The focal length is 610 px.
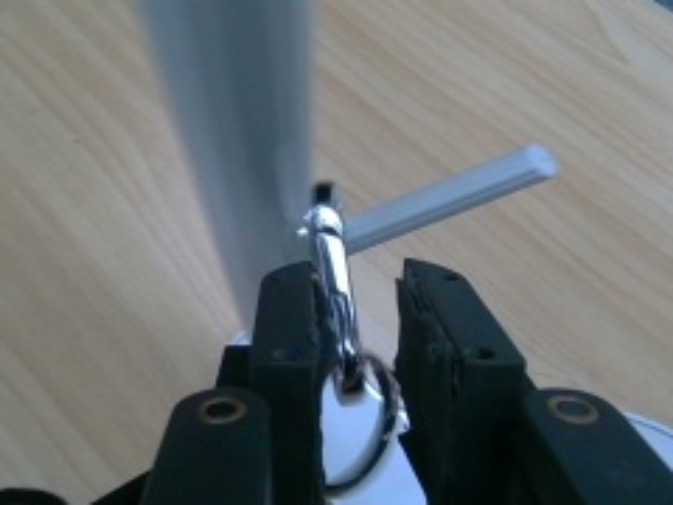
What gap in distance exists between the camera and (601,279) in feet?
0.926

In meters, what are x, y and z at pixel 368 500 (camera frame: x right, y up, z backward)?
(0.012, -0.094, -0.228)

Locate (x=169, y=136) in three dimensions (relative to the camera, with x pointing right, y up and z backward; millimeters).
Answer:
(-85, 59, -310)

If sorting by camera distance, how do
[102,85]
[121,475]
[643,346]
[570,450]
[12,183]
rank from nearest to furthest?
[570,450] < [121,475] < [643,346] < [12,183] < [102,85]

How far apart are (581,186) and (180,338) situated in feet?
0.667

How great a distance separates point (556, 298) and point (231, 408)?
0.234 m

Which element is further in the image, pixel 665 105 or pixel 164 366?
pixel 665 105

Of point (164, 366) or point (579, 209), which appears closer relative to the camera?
point (164, 366)

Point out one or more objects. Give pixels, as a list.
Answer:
- metal clip [332,284]

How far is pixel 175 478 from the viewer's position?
2.33 inches

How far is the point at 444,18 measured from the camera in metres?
0.344

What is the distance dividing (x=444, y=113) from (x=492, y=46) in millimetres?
53

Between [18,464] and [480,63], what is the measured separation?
0.966 feet

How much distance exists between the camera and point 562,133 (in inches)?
12.40

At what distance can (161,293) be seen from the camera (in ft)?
0.898

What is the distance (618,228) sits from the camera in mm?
293

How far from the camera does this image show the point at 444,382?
0.265ft

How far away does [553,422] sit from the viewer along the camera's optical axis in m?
0.069
